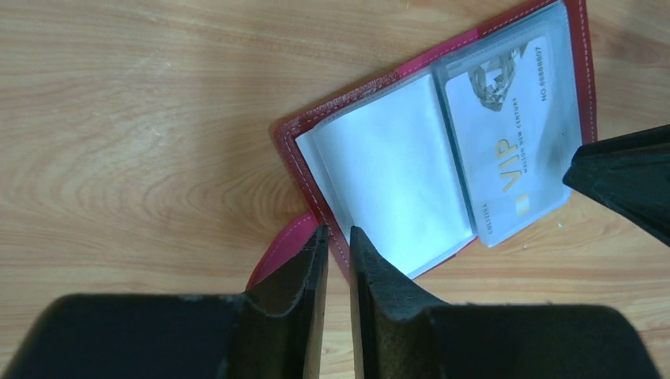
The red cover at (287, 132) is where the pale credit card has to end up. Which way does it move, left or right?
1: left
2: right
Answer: 1
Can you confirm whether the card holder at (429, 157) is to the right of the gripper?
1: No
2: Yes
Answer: 2
